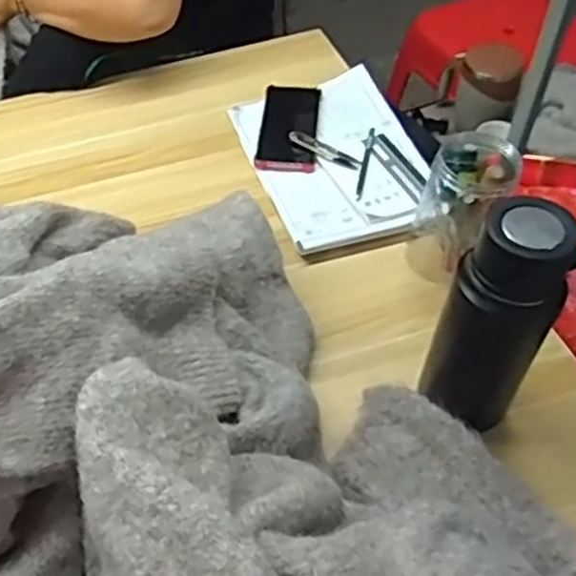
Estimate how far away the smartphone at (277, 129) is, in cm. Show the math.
Opposite edges: (290, 87), (283, 171)
Actual size across the view ≈ 11.5 cm
Apparent size = sqrt((290 - 283)^2 + (171 - 87)^2) = 84 px
Focal length ≈ 720 px
Depth = focal length * actual size / apparent size = 720 * 11.5 / 84 = 98.6 cm
